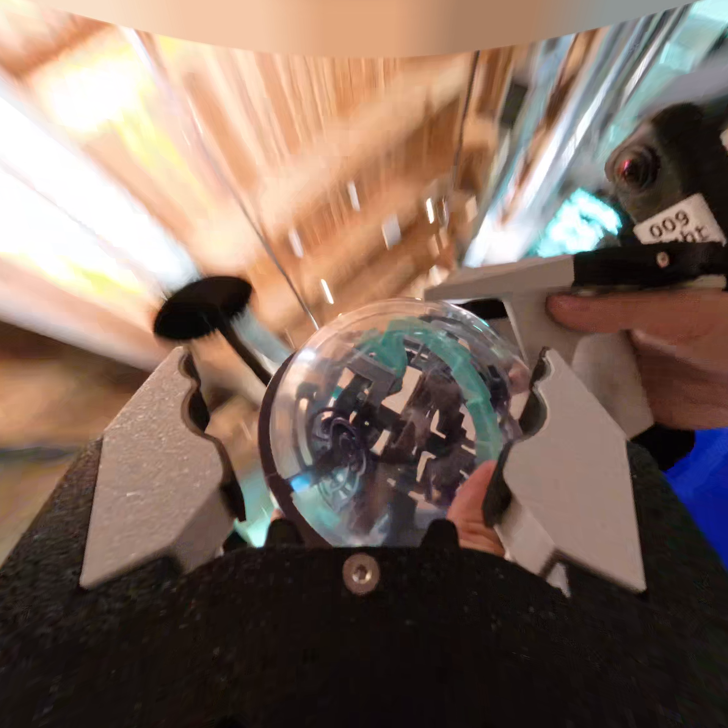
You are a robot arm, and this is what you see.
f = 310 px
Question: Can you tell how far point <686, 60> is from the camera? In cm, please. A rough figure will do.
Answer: That's 489 cm.

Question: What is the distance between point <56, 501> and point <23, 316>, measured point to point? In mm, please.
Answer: About 1882 mm apart.

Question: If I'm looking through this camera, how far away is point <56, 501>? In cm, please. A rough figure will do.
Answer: I'd estimate 6 cm.

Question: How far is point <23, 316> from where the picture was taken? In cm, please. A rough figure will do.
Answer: It's 131 cm away.

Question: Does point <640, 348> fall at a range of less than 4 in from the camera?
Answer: No

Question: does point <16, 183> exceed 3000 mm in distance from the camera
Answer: No

